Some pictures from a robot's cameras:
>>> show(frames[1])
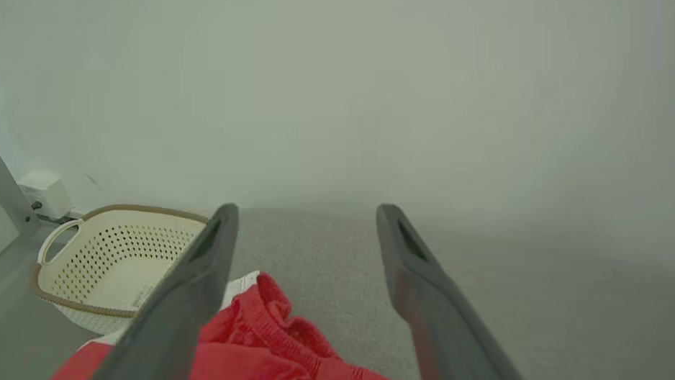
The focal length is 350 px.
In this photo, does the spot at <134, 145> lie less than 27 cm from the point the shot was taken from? no
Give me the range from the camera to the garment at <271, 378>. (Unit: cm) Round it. 22 cm
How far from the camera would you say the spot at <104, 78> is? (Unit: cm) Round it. 49 cm
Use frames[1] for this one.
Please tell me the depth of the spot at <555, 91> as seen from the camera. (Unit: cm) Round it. 40 cm
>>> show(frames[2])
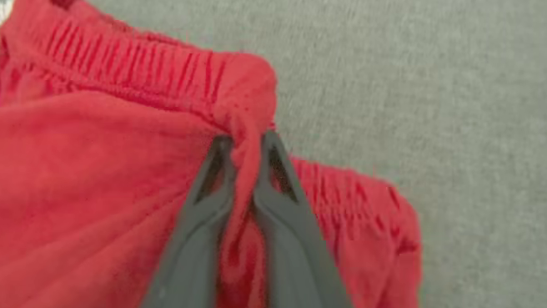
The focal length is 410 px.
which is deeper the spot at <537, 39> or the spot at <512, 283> the spot at <537, 39>
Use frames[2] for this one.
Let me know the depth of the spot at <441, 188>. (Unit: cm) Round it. 11 cm
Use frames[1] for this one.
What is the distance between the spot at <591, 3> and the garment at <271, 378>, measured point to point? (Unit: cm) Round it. 43 cm
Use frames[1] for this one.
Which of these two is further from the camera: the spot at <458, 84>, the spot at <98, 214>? the spot at <98, 214>
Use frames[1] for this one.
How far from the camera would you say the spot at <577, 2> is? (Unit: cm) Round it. 36 cm
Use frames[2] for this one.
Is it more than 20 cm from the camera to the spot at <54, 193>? no
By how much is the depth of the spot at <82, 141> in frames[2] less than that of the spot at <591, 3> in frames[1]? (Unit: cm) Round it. 24 cm
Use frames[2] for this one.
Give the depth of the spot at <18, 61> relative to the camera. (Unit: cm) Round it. 12 cm
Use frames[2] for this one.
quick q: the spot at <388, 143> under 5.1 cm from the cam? no
